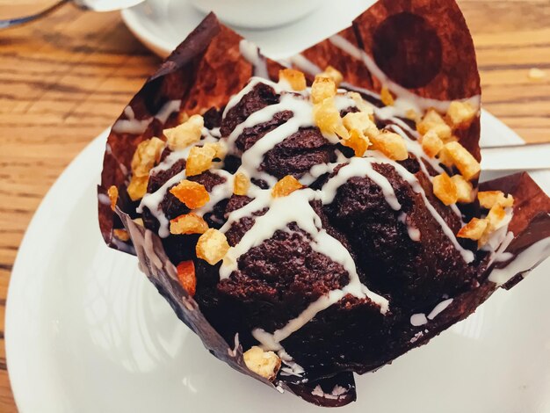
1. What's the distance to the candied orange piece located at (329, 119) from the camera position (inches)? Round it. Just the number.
9
